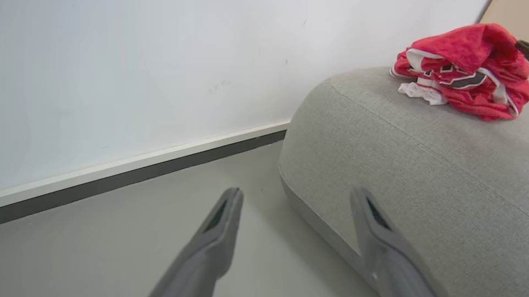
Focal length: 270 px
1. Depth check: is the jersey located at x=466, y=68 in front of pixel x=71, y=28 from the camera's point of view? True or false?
true
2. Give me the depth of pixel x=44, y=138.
48.0 cm
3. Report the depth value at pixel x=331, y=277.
52.0 cm
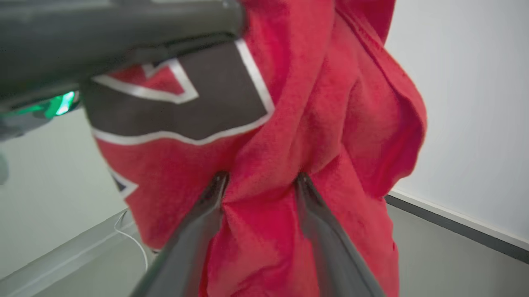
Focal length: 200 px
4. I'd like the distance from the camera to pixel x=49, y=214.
46.9 cm
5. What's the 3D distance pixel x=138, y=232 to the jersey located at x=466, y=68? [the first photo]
62.3 cm
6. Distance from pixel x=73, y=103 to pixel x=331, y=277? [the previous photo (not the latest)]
57.5 cm
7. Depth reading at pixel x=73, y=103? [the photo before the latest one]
48.1 cm
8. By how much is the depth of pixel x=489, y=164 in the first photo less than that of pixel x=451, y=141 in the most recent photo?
19.4 cm
